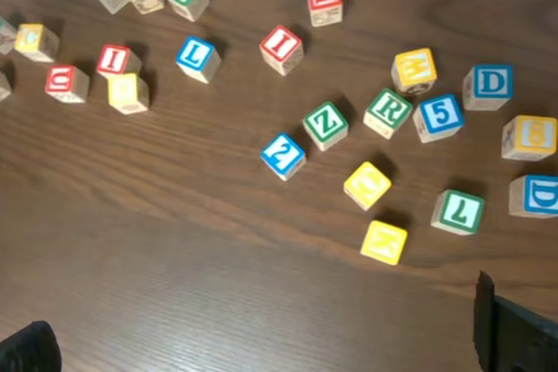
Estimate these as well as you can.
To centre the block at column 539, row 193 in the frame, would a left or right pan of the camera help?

Right

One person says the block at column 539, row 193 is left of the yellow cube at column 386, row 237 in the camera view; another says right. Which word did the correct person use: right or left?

Right

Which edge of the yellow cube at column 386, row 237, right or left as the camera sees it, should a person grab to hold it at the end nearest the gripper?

Left

